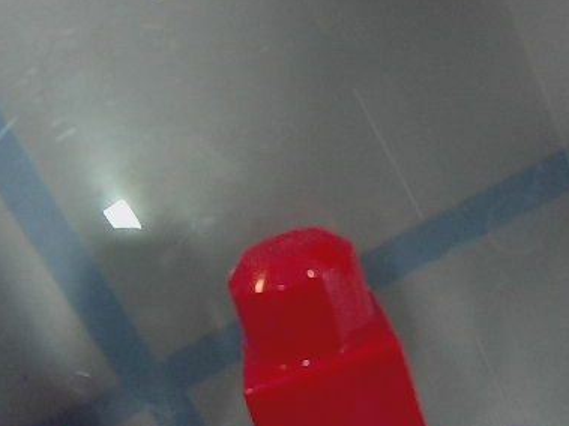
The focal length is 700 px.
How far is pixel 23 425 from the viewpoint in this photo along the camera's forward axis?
15.8cm

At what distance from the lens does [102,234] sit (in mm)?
152

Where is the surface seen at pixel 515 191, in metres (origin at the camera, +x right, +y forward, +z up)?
(0.052, 0.155, 0.005)

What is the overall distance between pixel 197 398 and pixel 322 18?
89 mm

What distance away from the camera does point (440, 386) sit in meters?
0.164

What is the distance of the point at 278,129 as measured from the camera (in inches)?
5.89

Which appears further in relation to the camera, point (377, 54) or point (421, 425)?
point (377, 54)

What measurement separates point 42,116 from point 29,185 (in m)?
0.015

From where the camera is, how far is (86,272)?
15.3cm

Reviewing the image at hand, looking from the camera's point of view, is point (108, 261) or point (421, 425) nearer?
point (421, 425)

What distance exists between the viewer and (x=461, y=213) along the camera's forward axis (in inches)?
6.14

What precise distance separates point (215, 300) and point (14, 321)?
0.044m

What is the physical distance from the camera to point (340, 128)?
15.0 centimetres

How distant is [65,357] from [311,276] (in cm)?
6.7

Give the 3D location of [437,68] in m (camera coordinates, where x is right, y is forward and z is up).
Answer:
(0.033, 0.149, 0.031)

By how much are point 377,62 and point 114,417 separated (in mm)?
99

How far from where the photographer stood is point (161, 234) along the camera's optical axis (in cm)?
15.3

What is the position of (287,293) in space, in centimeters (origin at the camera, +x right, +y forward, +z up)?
(0.1, 12.4, -1.4)

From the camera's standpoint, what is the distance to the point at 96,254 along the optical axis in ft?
0.501

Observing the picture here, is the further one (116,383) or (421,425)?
(116,383)
